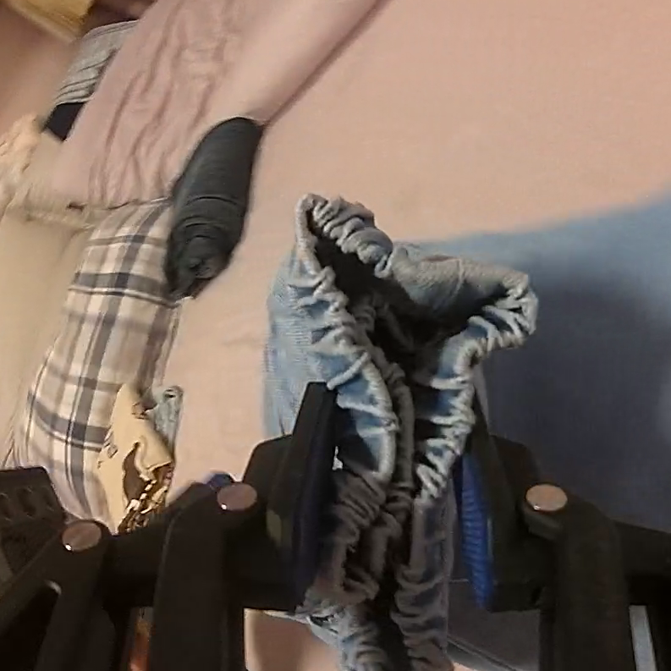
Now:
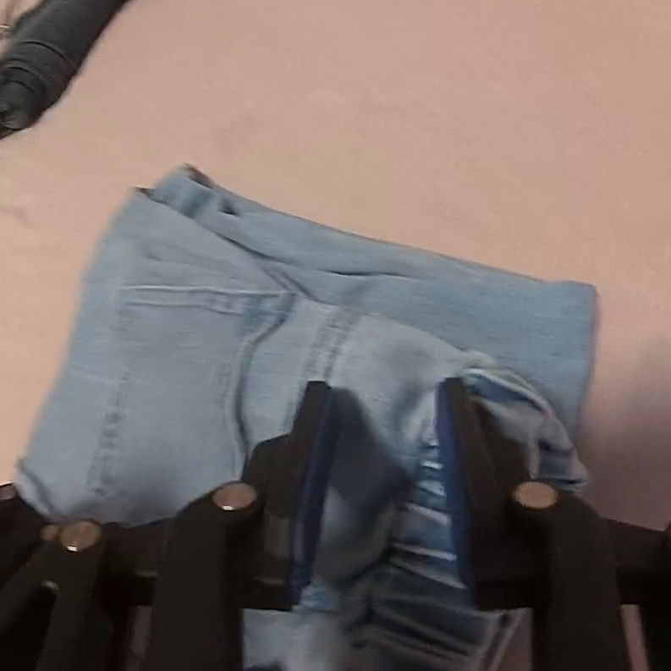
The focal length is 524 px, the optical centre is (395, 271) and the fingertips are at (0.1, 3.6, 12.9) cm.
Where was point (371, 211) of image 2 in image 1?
[538, 204]
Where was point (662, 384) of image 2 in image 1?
out of view
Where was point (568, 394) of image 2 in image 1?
out of view
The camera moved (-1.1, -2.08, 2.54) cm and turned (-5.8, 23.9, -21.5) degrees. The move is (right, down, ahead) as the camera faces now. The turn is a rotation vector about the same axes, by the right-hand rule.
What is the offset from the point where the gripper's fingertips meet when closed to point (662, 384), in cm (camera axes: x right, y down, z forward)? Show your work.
Same point in image 1: out of view, so can't triangulate
Estimated depth ≈ 13.9 cm
Right of the camera ≈ 8.0 cm
Down from the camera ≈ 3.4 cm
Offset = (right, down, depth) − fingertips = (8.0, 3.4, 13.9) − (0.1, 3.6, 12.9) = (7.9, -0.2, 1.0) cm
Is that point where the fingertips would close? no
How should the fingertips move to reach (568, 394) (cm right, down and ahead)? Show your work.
Same point in image 1: out of view, so can't triangulate
Estimated depth ≈ 14.4 cm
Right of the camera ≈ 5.0 cm
Down from the camera ≈ 3.6 cm
Offset = (right, down, depth) − fingertips = (5.0, 3.6, 14.4) − (0.1, 3.6, 12.9) = (4.9, 0.0, 1.5) cm
Is that point where the fingertips would close? maybe
